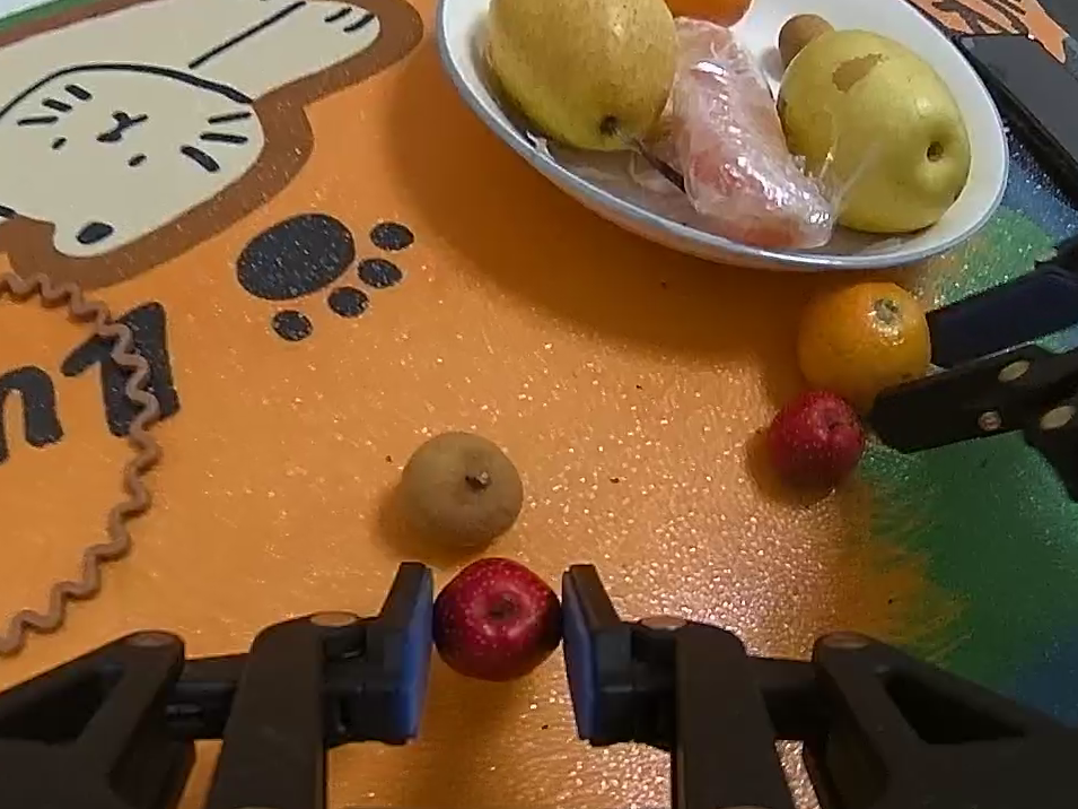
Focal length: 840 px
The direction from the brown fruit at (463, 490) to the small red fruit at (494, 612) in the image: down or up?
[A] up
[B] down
B
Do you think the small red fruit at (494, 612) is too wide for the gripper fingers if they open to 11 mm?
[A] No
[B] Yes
B
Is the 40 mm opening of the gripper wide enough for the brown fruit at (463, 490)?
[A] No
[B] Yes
B
